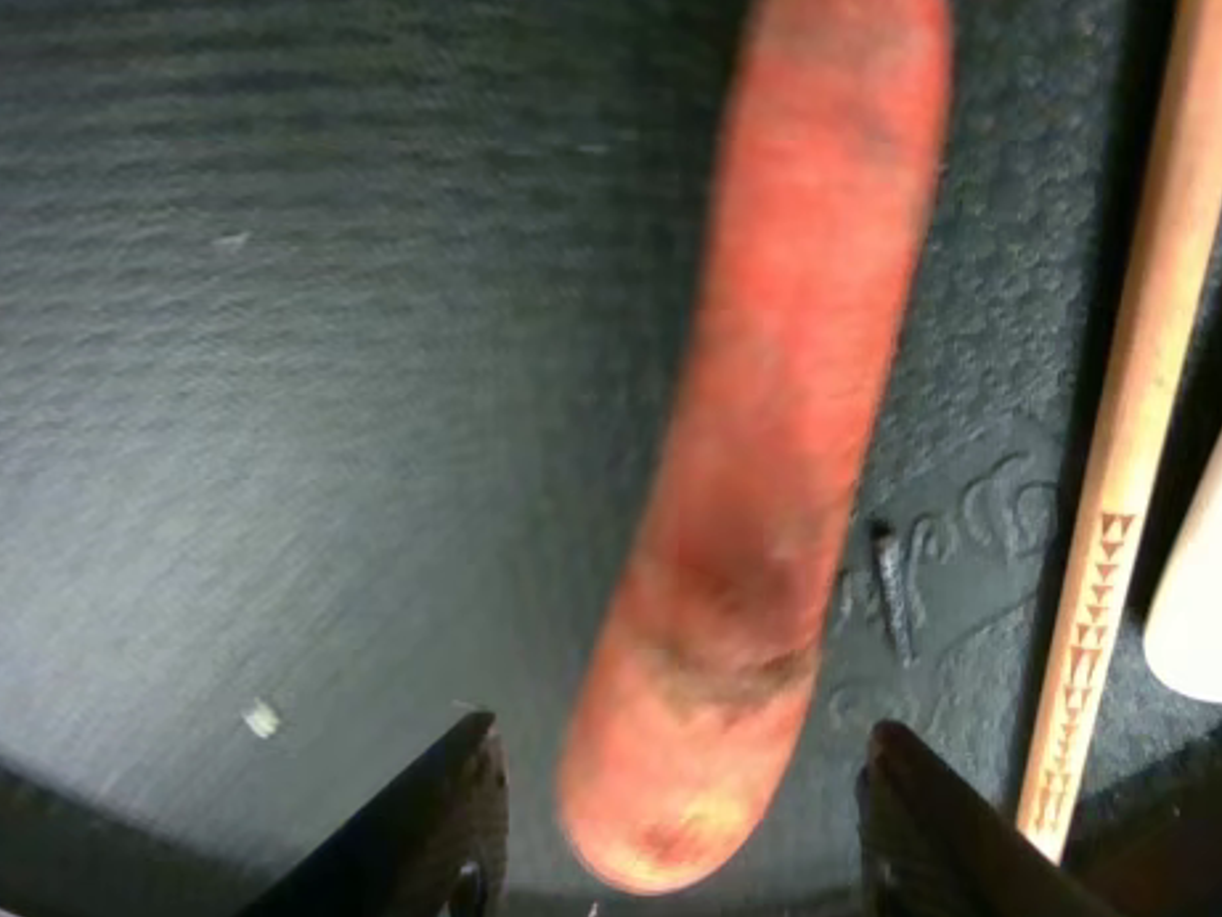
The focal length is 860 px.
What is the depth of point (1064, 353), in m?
0.104
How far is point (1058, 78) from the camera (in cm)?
9.0
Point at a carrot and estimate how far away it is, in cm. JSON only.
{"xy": [698, 685], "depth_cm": 10.5}
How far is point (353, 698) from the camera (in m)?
0.152
